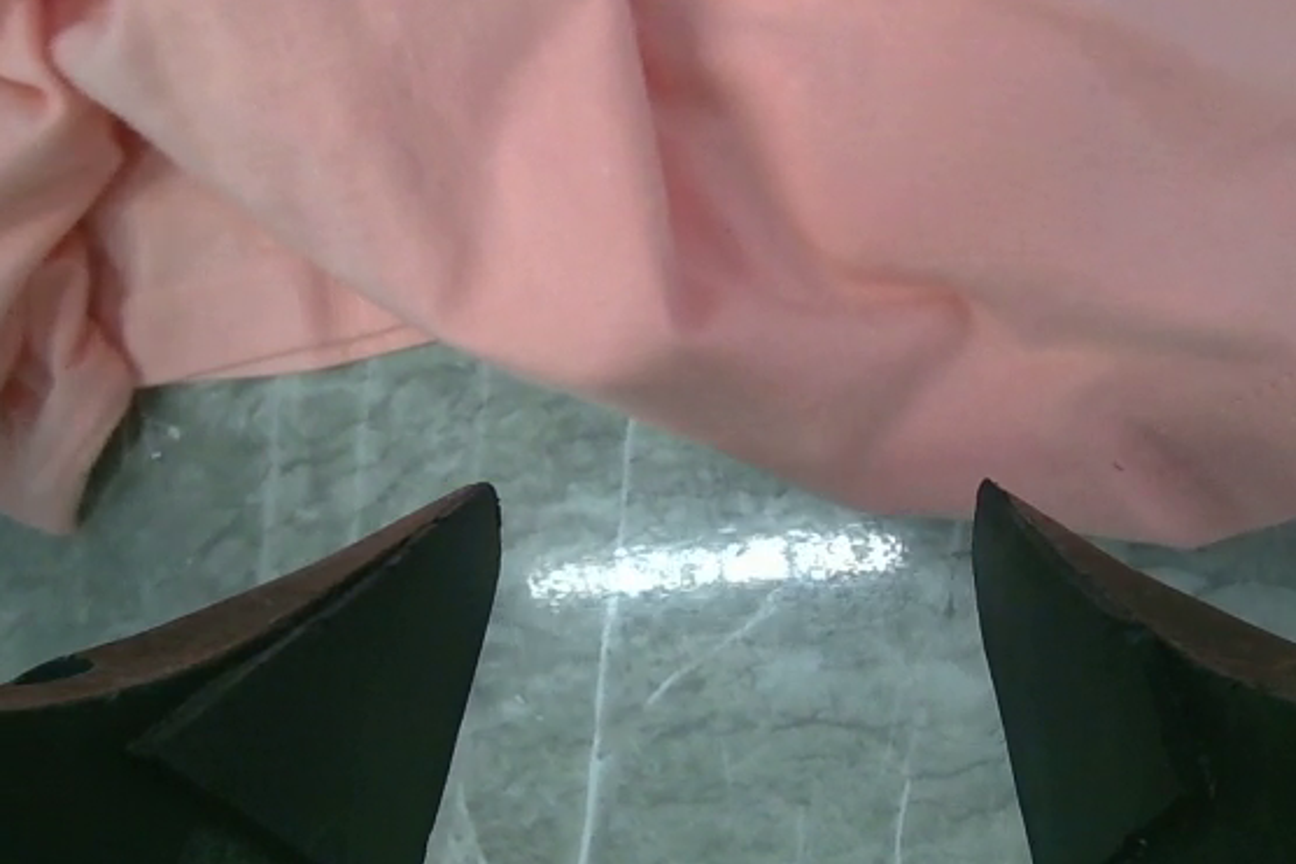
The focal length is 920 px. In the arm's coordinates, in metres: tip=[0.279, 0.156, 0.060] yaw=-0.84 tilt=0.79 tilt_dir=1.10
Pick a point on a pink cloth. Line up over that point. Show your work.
Pink cloth: pixel (903, 171)
Spot straight below the gripper: (784, 476)
Offset right in the image ≈ 0.018 m
Offset up in the image ≈ 0.058 m
Image right, in the arm's axes = (cos(yaw), sin(yaw)) = (cos(-0.84), sin(-0.84)) = (0.667, -0.745)
Image up, in the arm's axes = (-sin(yaw), cos(yaw)) = (0.745, 0.667)
Move = offset right · image right + offset up · image up = 0.018 · (0.667, -0.745) + 0.058 · (0.745, 0.667) = (0.055, 0.025) m
Target = tip + move = (0.279, 0.156) + (0.055, 0.025) = (0.334, 0.181) m
Distance to move = √(0.055² + 0.025²) = 0.060 m
Lined up to begin with (within 0.02 m)? 0.060 ≥ 0.02, so no
